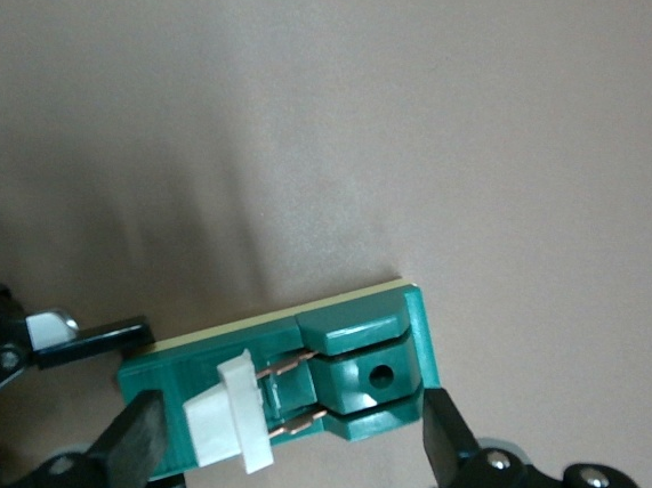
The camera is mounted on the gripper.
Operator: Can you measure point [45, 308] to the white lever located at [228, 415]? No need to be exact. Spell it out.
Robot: Ninety-two millimetres.
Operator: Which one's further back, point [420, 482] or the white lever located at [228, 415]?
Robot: Point [420, 482].
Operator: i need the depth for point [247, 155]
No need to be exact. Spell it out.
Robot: One hundred eighty-seven millimetres.
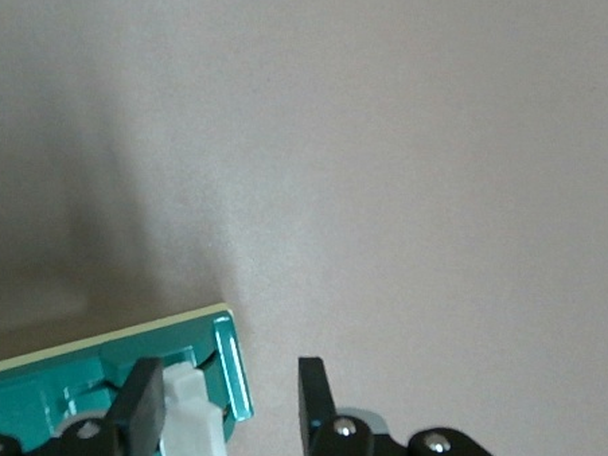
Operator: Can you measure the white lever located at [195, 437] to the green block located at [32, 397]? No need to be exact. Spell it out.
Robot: Seventy-three millimetres.
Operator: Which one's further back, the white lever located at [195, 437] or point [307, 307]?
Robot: Point [307, 307].
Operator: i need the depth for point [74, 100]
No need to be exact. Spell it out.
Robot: Two hundred ten millimetres.
